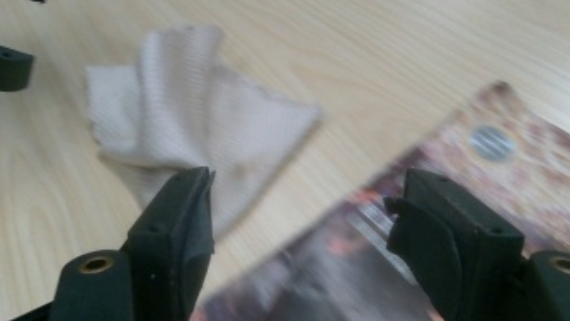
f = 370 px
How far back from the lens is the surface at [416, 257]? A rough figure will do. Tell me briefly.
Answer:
0.09 m from the camera.
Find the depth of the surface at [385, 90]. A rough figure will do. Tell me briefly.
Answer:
Close to 0.24 m.
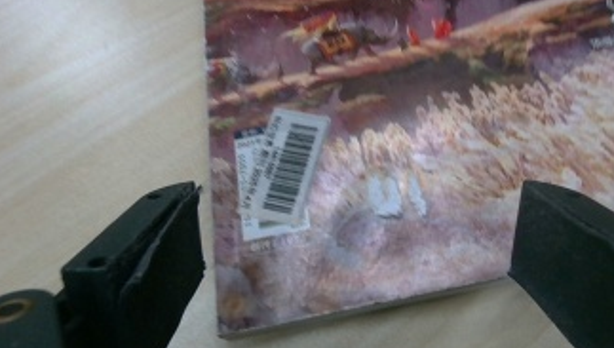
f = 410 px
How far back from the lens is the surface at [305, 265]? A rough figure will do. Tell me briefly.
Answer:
0.10 m from the camera.
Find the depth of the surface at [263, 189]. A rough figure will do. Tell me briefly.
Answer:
Close to 0.12 m.
